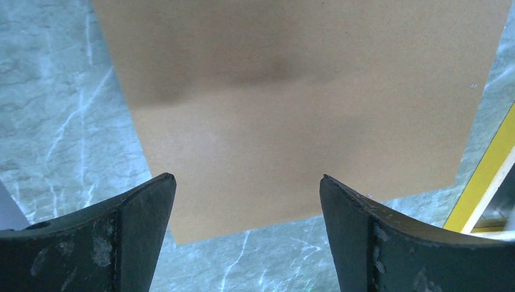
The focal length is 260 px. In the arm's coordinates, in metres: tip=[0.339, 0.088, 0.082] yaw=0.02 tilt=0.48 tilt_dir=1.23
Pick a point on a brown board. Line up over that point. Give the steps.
Brown board: at (285, 91)
Where the gripper would land: (233, 131)
Error right in the image ≈ 0.042 m
Error up in the image ≈ 0.032 m
Image right, in the arm's axes = (cos(yaw), sin(yaw)) = (cos(0.02), sin(0.02)) = (1.000, 0.020)
Image up, in the arm's axes = (-sin(yaw), cos(yaw)) = (-0.020, 1.000)
Move = error right · image right + error up · image up = 0.042 · (1.000, 0.020) + 0.032 · (-0.020, 1.000) = (0.041, 0.033) m
Goal = tip + move = (0.339, 0.088) + (0.041, 0.033) = (0.380, 0.121) m
Length of the move = √(0.041² + 0.033²) = 0.053 m
Lined up already (within 0.02 m)? 0.053 ≥ 0.02, so no
